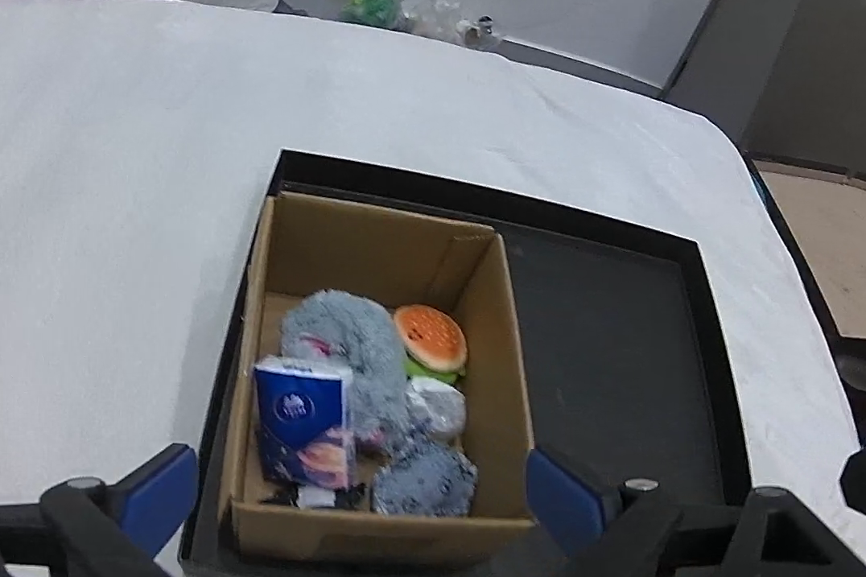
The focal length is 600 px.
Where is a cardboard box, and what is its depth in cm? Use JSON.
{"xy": [498, 336], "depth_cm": 34.6}
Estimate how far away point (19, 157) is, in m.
0.472
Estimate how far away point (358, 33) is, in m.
0.701
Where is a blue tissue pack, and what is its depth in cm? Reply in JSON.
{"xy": [303, 421], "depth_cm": 30.4}
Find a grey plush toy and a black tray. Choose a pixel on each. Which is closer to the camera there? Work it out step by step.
Grey plush toy: at (341, 349), depth ~ 33.7 cm
Black tray: at (612, 353), depth ~ 45.5 cm
Comparison: 33.7 < 45.5
Closer to the camera: grey plush toy
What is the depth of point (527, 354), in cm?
44.0
